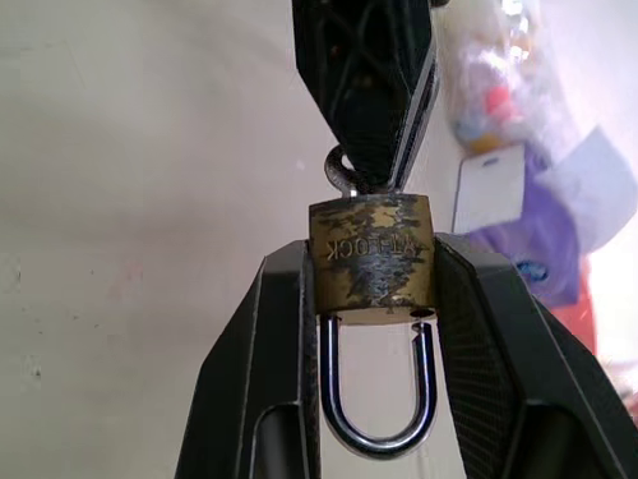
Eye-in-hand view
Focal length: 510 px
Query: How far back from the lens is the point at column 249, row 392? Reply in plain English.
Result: The depth is 2.4 in.
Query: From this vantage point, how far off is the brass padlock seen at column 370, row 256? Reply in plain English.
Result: Maybe 3.6 in.
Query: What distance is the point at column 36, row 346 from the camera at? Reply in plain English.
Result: Its depth is about 5.7 in.
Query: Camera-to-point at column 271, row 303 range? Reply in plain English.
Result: Roughly 3.0 in.
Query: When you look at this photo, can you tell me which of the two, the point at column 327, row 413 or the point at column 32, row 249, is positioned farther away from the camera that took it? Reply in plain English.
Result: That would be the point at column 32, row 249.
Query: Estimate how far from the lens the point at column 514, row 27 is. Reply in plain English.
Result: 17.4 in from the camera.
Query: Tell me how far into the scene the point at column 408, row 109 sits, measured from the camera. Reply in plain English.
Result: About 3.9 in from the camera.
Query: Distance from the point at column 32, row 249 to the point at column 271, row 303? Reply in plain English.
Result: Straight line: 4.4 in.
